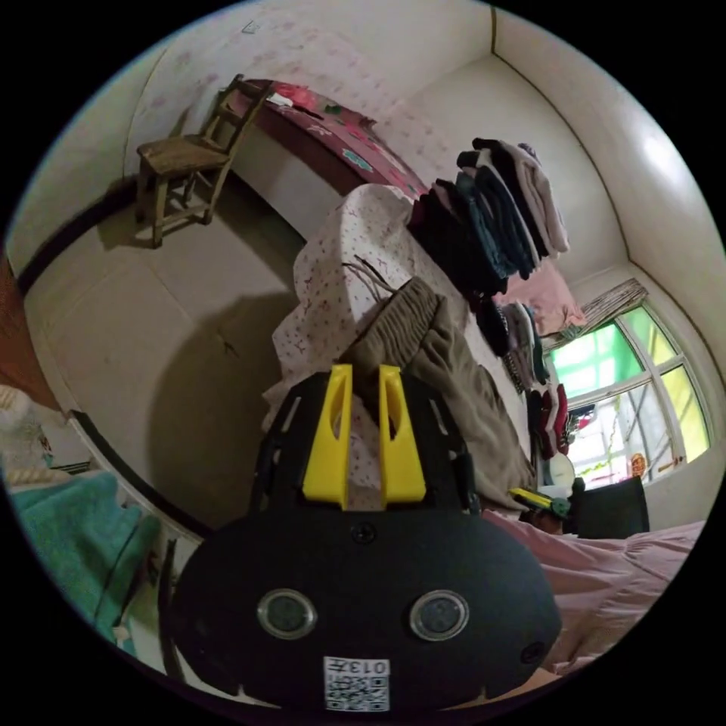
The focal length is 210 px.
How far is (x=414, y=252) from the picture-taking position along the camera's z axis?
0.700m

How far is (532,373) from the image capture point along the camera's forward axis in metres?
1.011

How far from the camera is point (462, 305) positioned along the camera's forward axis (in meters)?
0.865

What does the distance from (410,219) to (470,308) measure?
0.483 metres

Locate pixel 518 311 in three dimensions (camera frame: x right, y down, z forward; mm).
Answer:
(917, -342, 1053)

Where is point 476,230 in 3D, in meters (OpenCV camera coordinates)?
(0.383, -0.474, 0.579)

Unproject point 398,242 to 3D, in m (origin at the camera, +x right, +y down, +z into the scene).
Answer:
(0.117, -0.433, 0.649)

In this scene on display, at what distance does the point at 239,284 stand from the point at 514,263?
1.518m

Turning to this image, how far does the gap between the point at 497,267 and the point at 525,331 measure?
51.1 centimetres

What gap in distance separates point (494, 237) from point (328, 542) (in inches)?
34.12

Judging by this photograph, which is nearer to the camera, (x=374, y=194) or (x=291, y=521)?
(x=291, y=521)

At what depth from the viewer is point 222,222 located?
1.213 meters

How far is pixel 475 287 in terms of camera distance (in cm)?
82.4

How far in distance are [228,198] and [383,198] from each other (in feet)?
5.328

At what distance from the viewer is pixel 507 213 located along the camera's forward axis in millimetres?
477

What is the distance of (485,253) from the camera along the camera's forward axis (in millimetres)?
634

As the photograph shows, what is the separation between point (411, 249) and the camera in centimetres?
69.0

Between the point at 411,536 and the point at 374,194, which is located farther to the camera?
the point at 374,194

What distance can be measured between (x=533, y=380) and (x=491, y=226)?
3.079ft

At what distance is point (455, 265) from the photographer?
75.2cm

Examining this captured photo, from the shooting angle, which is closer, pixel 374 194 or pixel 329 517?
pixel 329 517
